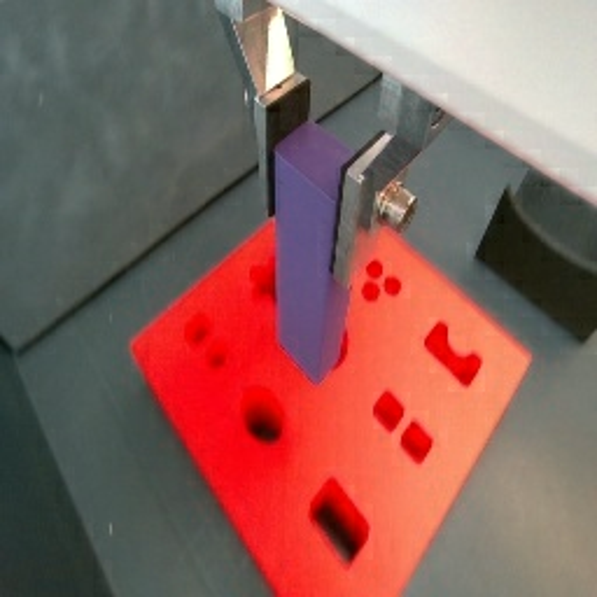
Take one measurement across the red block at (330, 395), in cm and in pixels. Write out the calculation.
Real size ≈ 22.6 cm
Opposite edges: (226, 510), (440, 276)
Size in the image = sqrt((440 - 226)^2 + (510 - 276)^2) = 317 px
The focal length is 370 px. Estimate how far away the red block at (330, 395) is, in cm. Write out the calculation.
Depth = focal length * real size / size in the image = 370 * 22.6 / 317 = 26.4 cm
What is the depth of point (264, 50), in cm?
12.6
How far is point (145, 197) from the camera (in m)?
0.387
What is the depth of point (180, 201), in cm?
40.7
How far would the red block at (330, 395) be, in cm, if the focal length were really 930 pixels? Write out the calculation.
Depth = focal length * real size / size in the image = 930 * 22.6 / 317 = 66.3 cm
